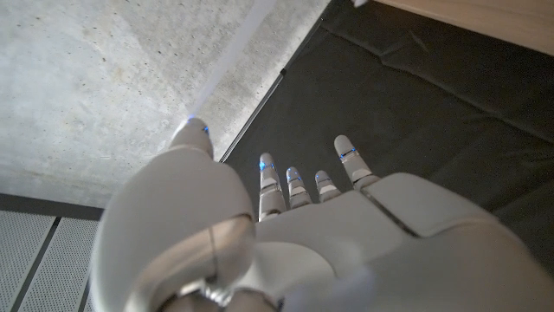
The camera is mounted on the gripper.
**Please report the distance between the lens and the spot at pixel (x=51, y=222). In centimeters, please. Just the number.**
95.9

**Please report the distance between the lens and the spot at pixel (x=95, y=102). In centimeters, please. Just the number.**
78.3

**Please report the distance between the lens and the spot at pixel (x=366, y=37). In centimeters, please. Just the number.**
60.0

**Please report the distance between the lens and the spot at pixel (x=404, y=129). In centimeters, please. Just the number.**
44.1

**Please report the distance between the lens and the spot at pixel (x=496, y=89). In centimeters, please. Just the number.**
35.6

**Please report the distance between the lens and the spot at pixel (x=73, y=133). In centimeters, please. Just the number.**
83.1

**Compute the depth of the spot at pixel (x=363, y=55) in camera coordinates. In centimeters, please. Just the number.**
58.7

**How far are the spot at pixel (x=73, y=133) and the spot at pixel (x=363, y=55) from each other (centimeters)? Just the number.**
117.7

